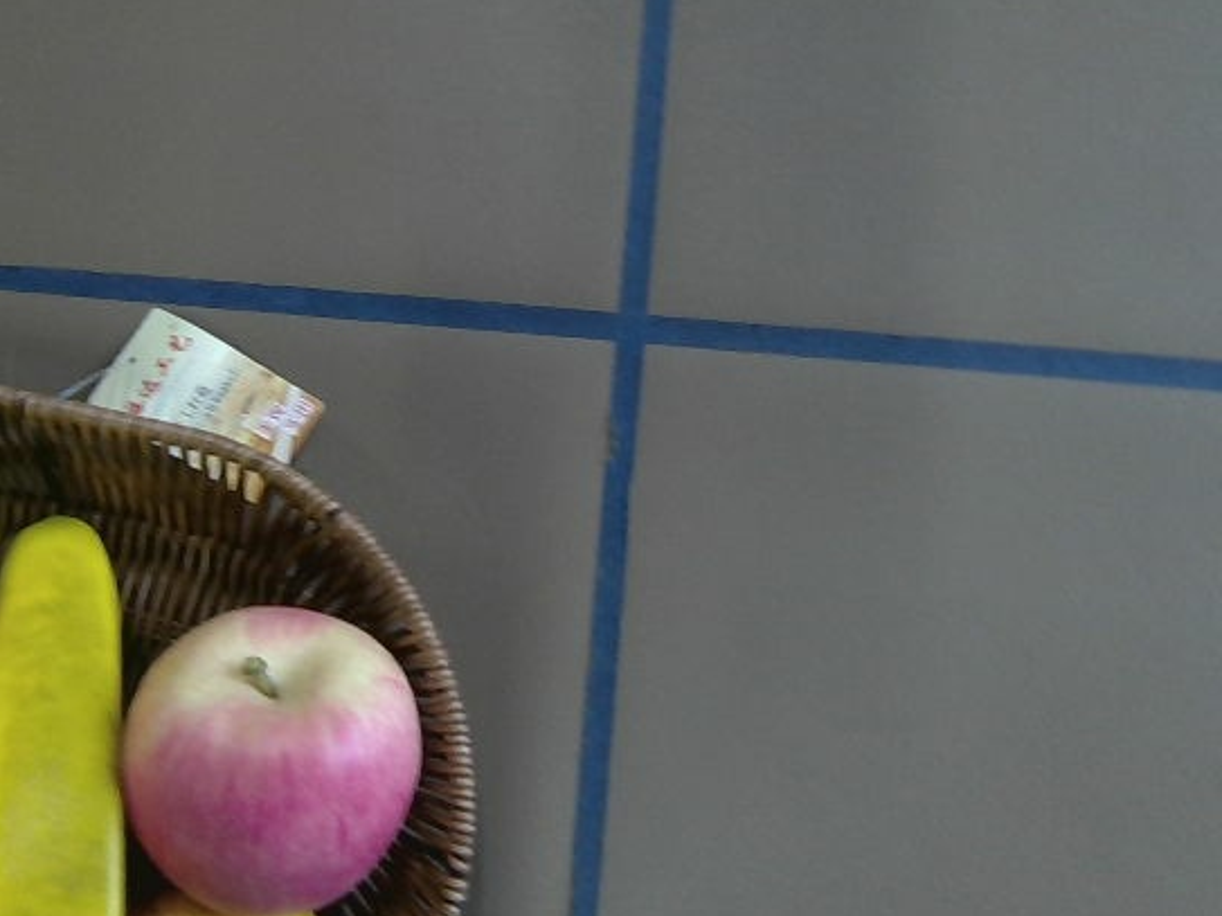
Does the red apple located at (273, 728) measure less than 0.12 meters in width? True or false?
true
Should the red apple go left or right if it is to be horizontally centred in this photo?
right
